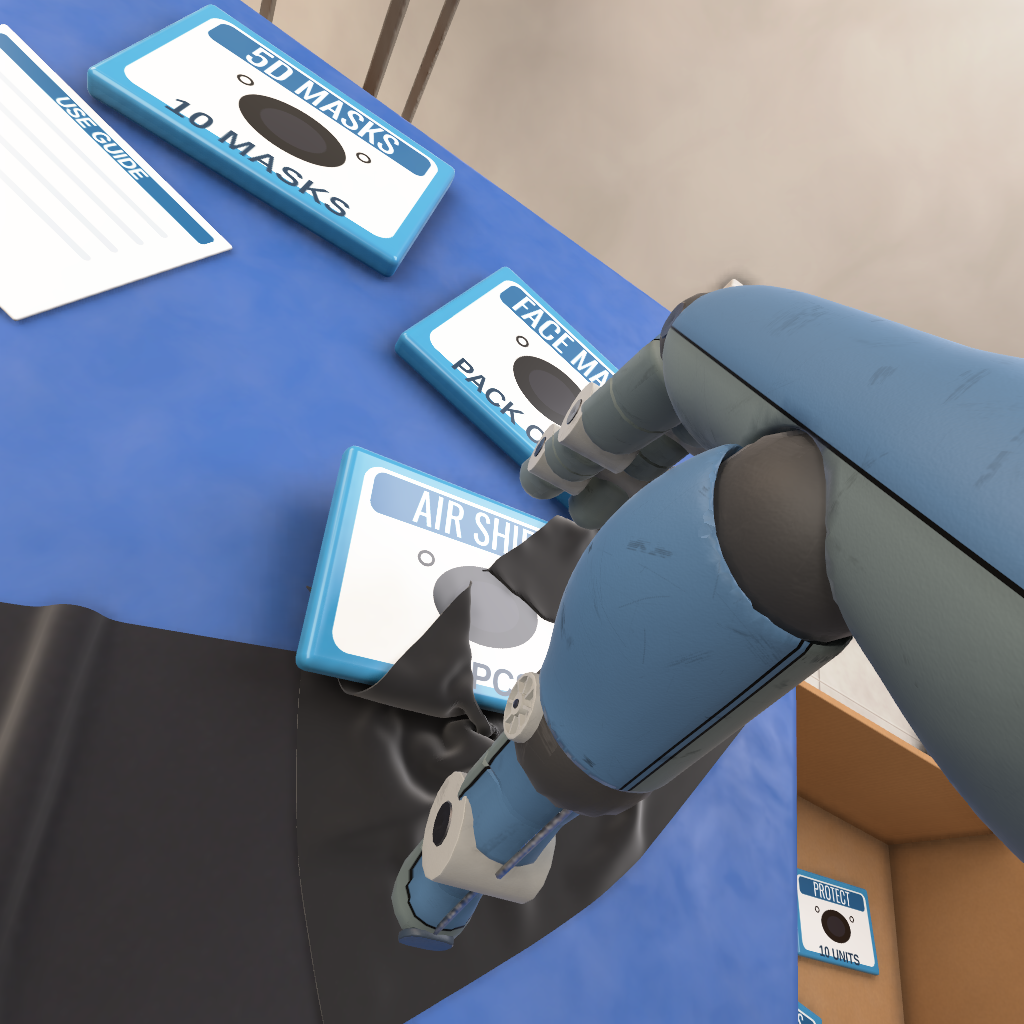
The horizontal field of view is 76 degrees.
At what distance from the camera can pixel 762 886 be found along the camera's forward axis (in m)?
0.421

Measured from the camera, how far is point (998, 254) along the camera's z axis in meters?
1.707

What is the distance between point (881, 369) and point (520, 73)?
76.51 inches

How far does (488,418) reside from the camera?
1.568 feet

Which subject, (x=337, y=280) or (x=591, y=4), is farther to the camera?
(x=591, y=4)

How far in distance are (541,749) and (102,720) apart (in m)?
0.241

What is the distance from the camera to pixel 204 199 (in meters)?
0.471

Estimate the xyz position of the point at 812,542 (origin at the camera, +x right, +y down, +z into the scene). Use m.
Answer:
(0.048, 0.005, 0.104)

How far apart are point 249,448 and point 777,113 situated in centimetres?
173.9

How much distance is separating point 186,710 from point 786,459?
11.86 inches

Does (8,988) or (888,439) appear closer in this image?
(888,439)

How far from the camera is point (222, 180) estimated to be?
1.604ft

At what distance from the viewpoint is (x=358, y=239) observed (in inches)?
19.73

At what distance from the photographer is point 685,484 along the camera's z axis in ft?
0.397

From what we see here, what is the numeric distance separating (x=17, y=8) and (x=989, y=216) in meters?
1.988

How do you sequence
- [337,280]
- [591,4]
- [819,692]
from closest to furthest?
[337,280] < [819,692] < [591,4]

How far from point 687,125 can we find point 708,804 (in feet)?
5.748

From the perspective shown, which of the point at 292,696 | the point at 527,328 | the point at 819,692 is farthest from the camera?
the point at 819,692

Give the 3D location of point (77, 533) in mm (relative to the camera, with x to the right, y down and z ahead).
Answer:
(-215, 11, 325)

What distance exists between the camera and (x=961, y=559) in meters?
0.078

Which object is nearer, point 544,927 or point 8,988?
point 8,988

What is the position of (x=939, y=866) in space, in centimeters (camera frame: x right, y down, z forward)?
(88.8, 73.7, 136.5)

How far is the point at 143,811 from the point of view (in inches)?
11.20
